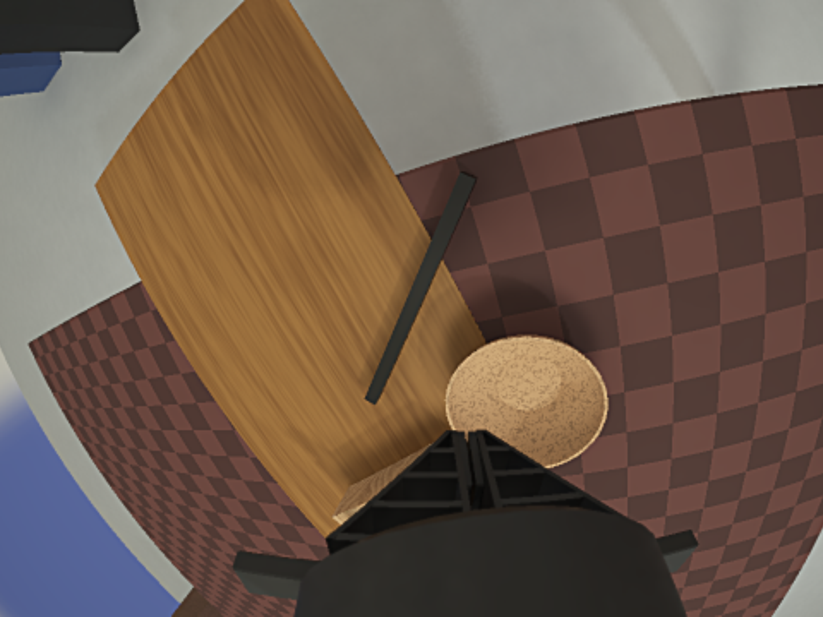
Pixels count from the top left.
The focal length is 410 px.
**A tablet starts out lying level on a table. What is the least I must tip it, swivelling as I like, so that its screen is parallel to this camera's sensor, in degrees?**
28

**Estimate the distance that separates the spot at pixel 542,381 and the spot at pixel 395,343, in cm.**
8.7

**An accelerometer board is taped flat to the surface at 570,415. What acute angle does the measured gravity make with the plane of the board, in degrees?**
47

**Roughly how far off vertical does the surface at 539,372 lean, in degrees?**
90

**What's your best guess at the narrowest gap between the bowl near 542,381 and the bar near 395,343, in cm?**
3.6

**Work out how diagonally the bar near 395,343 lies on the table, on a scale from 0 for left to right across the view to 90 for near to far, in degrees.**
68

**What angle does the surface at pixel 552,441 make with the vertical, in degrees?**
40

